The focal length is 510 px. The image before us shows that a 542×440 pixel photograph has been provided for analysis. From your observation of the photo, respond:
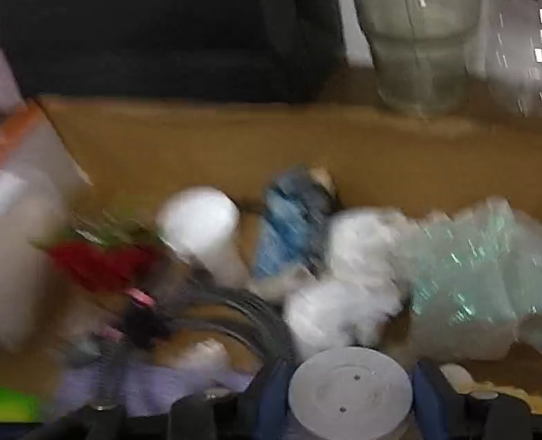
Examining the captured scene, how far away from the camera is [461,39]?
11.48 inches

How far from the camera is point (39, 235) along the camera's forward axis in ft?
0.862

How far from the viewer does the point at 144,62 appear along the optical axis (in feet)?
1.105

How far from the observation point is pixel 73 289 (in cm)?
27.7

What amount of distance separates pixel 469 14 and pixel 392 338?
0.697ft

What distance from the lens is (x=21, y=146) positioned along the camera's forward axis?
0.292 m

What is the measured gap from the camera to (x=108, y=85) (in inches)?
14.39

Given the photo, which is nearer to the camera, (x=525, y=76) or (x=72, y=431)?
(x=72, y=431)

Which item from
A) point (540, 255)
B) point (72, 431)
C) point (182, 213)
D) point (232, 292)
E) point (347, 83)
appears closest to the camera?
point (72, 431)

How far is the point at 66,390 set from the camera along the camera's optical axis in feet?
0.762

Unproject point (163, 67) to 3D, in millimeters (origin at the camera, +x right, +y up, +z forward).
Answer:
(-74, 102, 332)

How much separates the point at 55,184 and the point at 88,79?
3.77 inches

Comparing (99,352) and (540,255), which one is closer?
(540,255)

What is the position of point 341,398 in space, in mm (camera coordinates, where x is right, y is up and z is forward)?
(17, -45, 123)

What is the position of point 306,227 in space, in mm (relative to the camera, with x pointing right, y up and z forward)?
(16, -3, 229)

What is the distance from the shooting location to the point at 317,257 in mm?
221

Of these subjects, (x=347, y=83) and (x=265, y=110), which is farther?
(x=347, y=83)

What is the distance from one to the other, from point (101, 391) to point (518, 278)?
0.599 feet

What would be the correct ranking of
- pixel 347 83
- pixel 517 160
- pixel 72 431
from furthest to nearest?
pixel 347 83, pixel 517 160, pixel 72 431

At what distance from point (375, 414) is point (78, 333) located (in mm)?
189

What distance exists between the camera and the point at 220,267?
25.4 centimetres

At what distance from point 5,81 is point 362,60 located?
0.346 meters

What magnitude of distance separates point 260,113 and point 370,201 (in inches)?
2.67
